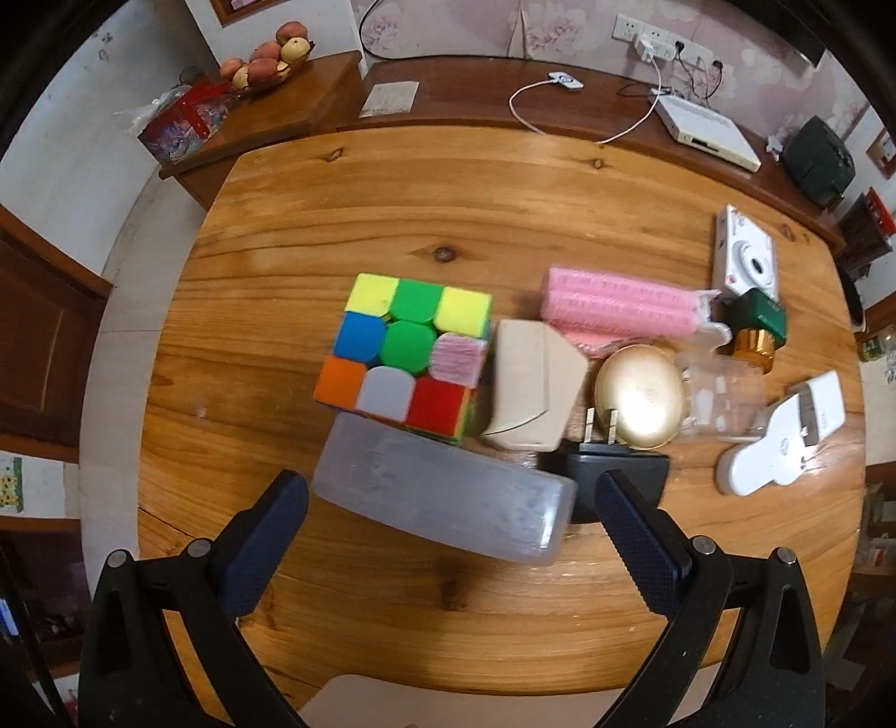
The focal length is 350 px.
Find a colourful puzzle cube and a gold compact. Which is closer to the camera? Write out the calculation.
Colourful puzzle cube: pixel (406, 356), depth ≈ 11.9 cm
Gold compact: pixel (639, 395), depth ≈ 14.7 cm
Compare the depths: 11.9 < 14.7
Closer to the camera: colourful puzzle cube
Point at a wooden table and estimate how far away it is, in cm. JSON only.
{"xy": [348, 213], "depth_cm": 20.2}
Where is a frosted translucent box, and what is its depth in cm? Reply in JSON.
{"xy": [443, 496], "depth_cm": 10.3}
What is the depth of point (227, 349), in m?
0.183
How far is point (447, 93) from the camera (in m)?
0.637
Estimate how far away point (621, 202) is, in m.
0.197
